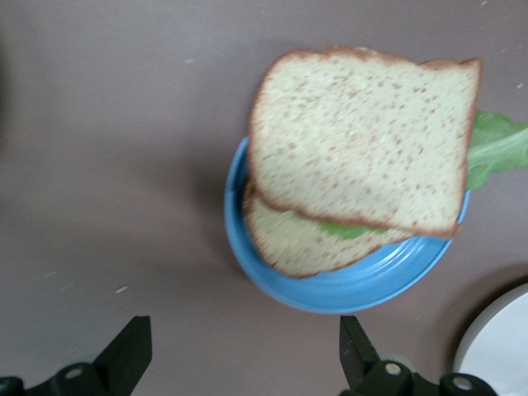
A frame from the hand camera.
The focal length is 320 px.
<question>how far r the fingers from the toast slice seen at (360, 131)
No need to be exact. Reply in plain English.</question>
<answer>Straight-line range from the fingertips to the toast slice seen at (360, 131): 140 mm.</answer>
<question>From fingertips to the plate seen at (364, 285), what's the distance? No need to be exact. Reply in plain English.</question>
<answer>The straight-line distance between the gripper tips and the plate seen at (364, 285) is 159 mm.</answer>
